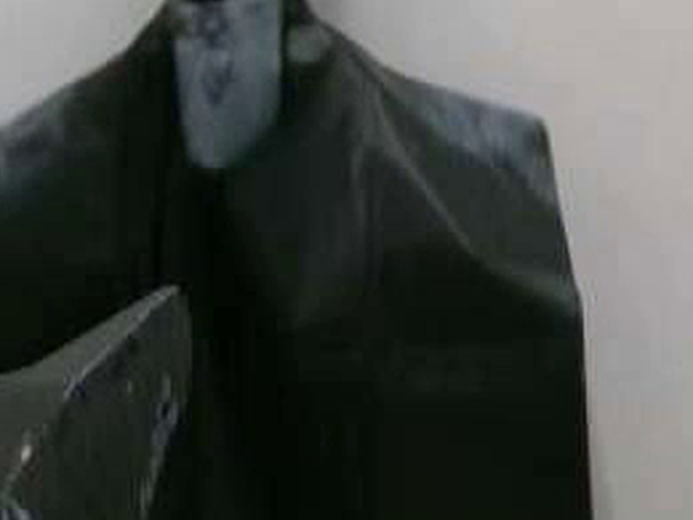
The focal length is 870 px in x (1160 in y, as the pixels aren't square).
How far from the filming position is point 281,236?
39.0 centimetres

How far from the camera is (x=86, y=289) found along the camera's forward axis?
16.28 inches

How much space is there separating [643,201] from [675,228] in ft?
0.064

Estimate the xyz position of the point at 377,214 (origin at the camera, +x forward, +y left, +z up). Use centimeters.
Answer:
(38.1, -1.4, 1.5)

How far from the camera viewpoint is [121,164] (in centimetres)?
41.2

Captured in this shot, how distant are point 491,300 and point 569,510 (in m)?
0.081

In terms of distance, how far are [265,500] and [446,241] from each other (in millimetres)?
122

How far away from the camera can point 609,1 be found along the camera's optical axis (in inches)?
16.49

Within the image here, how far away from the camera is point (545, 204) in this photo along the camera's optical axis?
395mm

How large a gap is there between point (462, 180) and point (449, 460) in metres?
0.094

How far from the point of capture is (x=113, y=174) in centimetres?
41.2

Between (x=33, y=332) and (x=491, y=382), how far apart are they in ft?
0.694

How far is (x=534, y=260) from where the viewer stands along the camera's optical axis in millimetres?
378

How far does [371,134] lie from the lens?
38.3 cm

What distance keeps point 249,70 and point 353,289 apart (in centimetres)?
8.6

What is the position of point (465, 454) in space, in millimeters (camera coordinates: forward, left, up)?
(376, -52, -64)

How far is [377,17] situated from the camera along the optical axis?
0.436m

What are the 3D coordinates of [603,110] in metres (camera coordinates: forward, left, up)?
(0.425, -0.129, 0.056)
